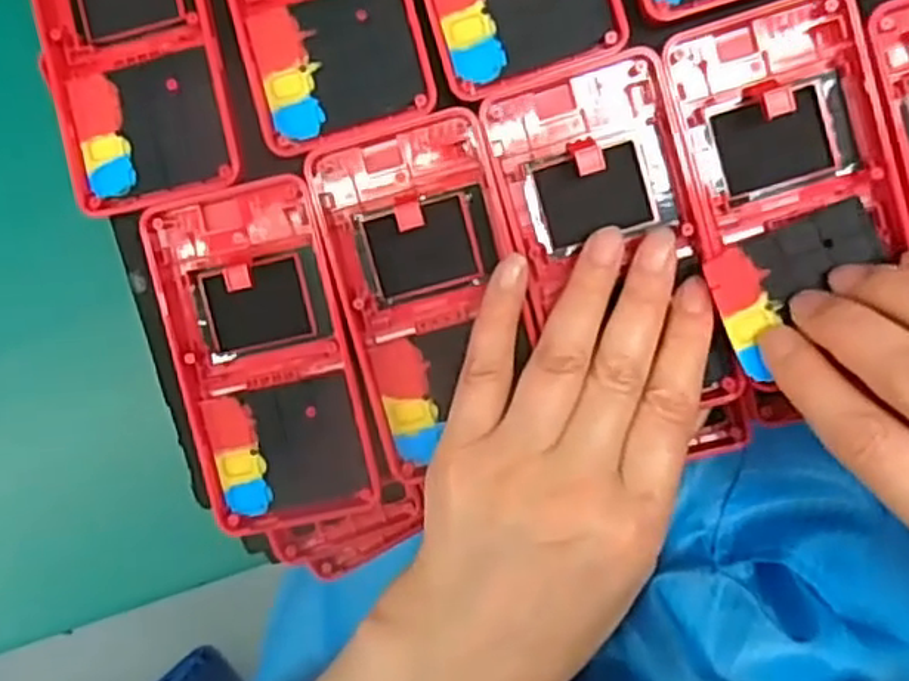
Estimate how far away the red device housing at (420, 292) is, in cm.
29.6
